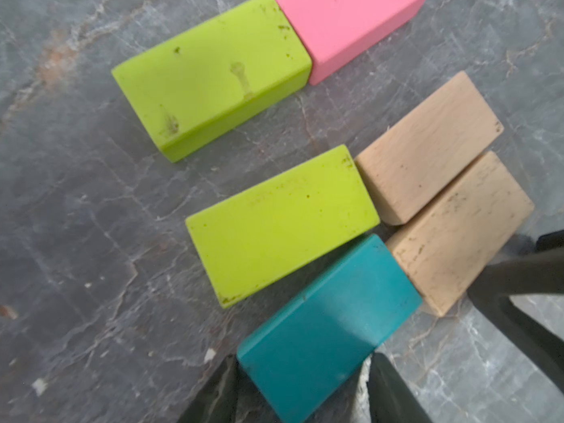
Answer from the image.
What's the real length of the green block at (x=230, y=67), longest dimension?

Probably 6.0 cm.

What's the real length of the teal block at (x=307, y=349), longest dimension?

Probably 5.9 cm.

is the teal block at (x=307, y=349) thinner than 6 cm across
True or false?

True

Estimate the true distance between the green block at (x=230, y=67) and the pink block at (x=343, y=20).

I'd say 4.6 cm.

